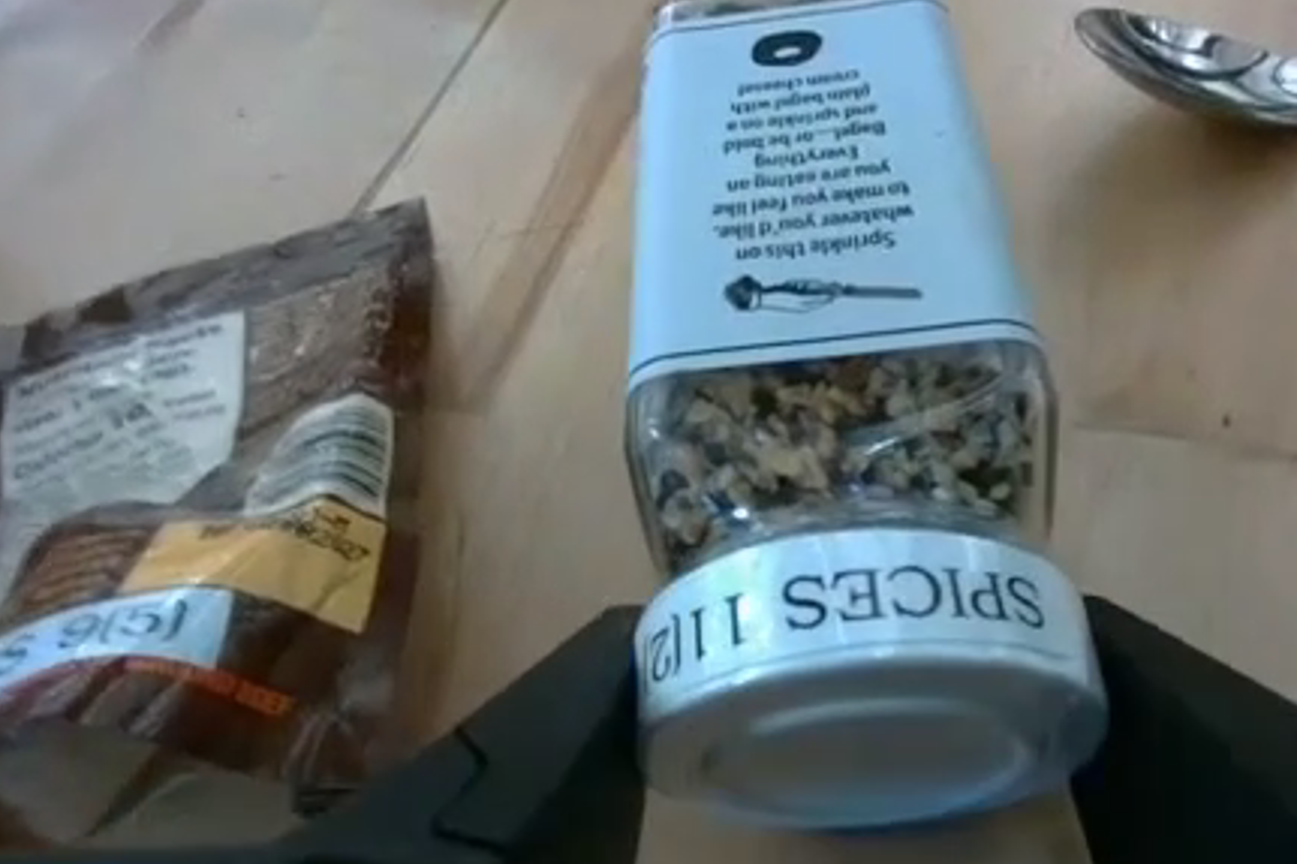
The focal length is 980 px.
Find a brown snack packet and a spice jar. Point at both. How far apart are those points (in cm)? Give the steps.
Brown snack packet: pixel (164, 642), depth: about 9.1 cm
Spice jar: pixel (874, 690), depth: about 7.8 cm
Difference across the image: about 6.5 cm
Depth difference = 9.1 - 7.8 = 1.3 cm
Straight-line distance = sqrt(difference across the image^2 + depth difference^2) = sqrt(6.5^2 + 1.3^2) = 6.6 cm
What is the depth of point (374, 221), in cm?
17.8
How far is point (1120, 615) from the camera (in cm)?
10.1
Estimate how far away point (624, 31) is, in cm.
20.7
